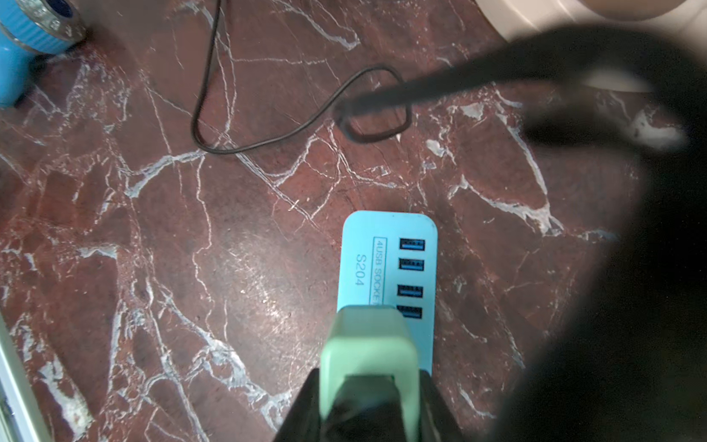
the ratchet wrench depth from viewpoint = Not visible.
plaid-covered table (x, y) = Not visible.
mint-green plug position in the image = column 369, row 345
light-blue power strip position in the image = column 386, row 261
